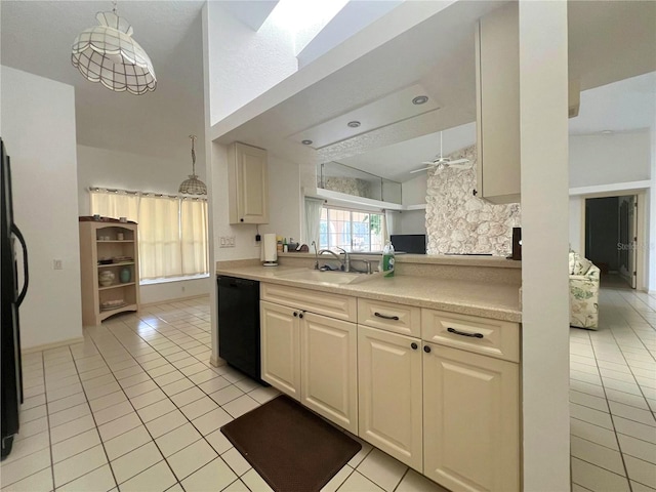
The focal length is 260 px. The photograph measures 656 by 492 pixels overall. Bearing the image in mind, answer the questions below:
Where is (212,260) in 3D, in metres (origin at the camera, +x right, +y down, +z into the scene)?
(-1.13, 0.15, 2.55)

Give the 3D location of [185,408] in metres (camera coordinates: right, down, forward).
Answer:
(-1.03, 1.17, 1.87)

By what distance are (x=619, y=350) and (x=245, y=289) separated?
3.74 metres

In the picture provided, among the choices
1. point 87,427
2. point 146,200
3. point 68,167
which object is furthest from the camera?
point 146,200

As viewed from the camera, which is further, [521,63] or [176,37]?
[176,37]

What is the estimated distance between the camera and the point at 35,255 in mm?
2896

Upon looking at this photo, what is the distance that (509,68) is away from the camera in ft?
3.73

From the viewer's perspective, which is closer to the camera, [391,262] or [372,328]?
[372,328]

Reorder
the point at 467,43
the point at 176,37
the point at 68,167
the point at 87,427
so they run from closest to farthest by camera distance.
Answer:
the point at 467,43 < the point at 87,427 < the point at 176,37 < the point at 68,167

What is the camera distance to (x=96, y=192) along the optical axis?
4.31m

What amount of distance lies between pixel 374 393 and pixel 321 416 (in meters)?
0.64

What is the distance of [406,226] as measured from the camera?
31.0 feet

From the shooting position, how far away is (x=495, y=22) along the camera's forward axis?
3.79 feet

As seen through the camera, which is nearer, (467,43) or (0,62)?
(467,43)

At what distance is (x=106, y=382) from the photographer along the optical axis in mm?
2230

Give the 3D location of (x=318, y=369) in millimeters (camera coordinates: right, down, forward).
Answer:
(-61, 780, 1647)

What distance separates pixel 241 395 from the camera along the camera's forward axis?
2049mm

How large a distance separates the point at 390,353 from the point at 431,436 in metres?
0.38

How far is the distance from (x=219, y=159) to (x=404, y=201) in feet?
25.2

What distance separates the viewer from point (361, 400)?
1431 mm

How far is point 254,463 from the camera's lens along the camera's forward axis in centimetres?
141

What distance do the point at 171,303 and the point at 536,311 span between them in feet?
18.6

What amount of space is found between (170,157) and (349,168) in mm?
4124
